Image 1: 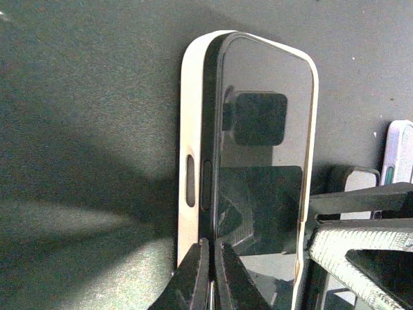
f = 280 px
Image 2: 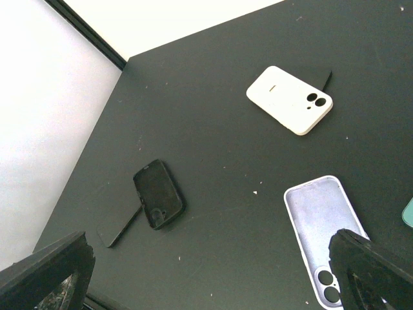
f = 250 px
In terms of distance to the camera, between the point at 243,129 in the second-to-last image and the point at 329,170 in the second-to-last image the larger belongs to the point at 329,170 in the second-to-last image.
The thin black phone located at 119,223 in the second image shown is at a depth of 53 cm.
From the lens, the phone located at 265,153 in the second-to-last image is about 11 cm away.
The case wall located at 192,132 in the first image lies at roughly 9 cm from the camera.
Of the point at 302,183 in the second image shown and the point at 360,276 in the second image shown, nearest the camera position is the point at 360,276 in the second image shown.
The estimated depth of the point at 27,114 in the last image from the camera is 72 cm.
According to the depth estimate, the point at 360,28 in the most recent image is 43 cm from the camera.
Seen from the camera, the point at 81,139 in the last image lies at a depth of 84 cm.
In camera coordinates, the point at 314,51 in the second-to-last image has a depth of 15 cm.
